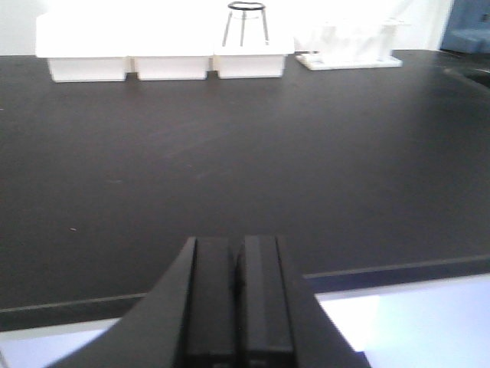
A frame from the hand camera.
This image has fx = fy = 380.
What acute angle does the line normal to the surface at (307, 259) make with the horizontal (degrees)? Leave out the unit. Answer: 90
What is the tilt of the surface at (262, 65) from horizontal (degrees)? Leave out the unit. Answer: 79
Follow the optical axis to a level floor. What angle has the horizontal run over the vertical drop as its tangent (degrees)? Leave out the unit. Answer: 57
